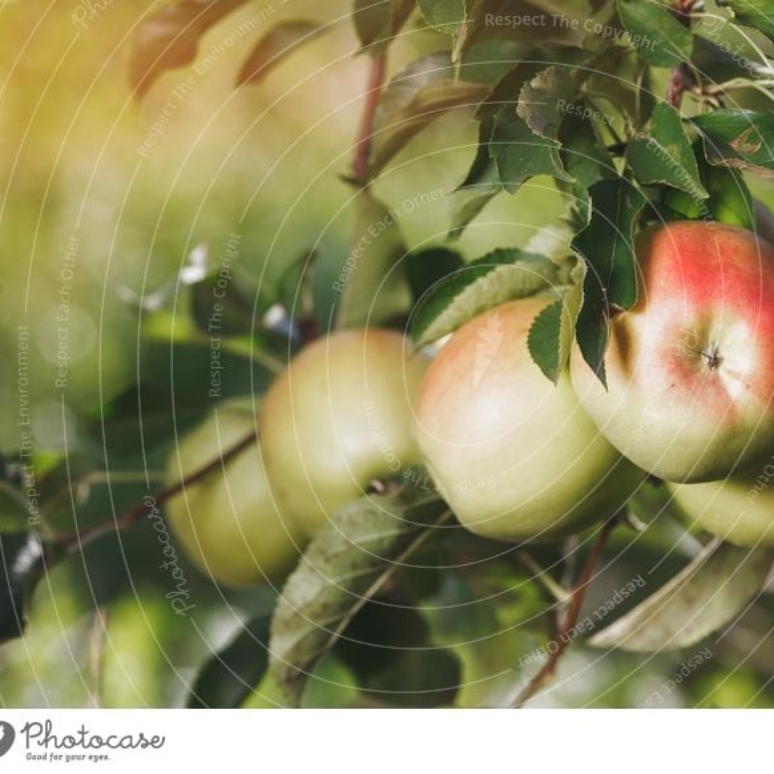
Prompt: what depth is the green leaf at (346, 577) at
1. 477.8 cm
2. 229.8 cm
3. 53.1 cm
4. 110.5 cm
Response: 3

